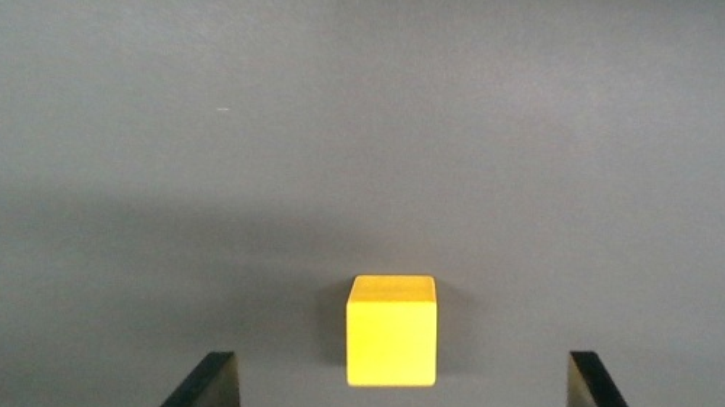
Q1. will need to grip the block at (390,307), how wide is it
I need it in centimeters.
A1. 4.9 cm

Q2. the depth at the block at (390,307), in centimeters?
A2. 30.8 cm

